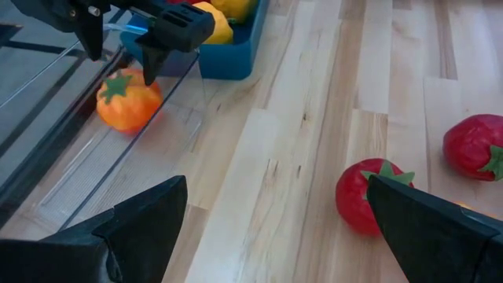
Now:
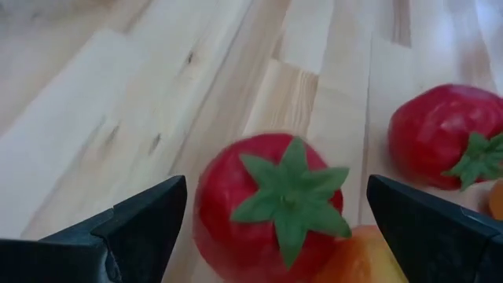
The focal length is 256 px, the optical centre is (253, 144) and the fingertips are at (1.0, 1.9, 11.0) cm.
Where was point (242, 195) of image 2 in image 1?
[364, 188]
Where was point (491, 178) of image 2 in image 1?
out of view
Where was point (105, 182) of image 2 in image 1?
[279, 196]
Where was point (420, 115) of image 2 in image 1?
[460, 136]
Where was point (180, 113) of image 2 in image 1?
[307, 152]
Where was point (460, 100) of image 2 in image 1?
[484, 126]
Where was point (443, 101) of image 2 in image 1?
[474, 126]
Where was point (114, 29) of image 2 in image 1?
[258, 107]
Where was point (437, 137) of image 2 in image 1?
[471, 149]
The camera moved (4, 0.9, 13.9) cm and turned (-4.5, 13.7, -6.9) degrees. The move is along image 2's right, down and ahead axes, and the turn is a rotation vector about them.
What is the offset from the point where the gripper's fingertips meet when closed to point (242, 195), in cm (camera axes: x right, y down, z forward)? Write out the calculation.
Same point in image 1: (364, 188)
Lens distortion: small
With the camera's turn undone = (364, 188) rotated by (4.5, -13.7, 6.9) degrees = (292, 174)
Shift in x = 292 − 242 = 50 px
Pixels from centre = 292 − 253 = 39 px
Depth = (focal length × move right − pixels from centre × move ahead) / shift = (256 × 4 − 39 × 13.9) / 50 = (1024 − 542.1) / 50 = 481.9 / 50 = 9.6 cm
Right of the camera = (x − centre x) × depth / focal length = (242 − 253) × 9.6 / 256 = -0.4 cm
Down from the camera = (y − centre y) × depth / focal length = (195 − 144) × 9.6 / 256 = 1.9 cm
Offset = (right, down, depth) − fingertips = (-0.4, 1.9, 9.6) − (1.0, 1.9, 11.0) = (-1.4, 0.0, -1.4) cm
Is that point where the fingertips would close? yes
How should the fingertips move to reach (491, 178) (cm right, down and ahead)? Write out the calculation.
Same point in image 1: out of view, so can't triangulate
Depth ≈ 14.5 cm
Right of the camera ≈ 13.7 cm
Down from the camera ≈ 2.0 cm
Offset = (right, down, depth) − fingertips = (13.7, 2.0, 14.5) − (1.0, 1.9, 11.0) = (12.7, 0.1, 3.5) cm
Is that point where the fingertips would close? no
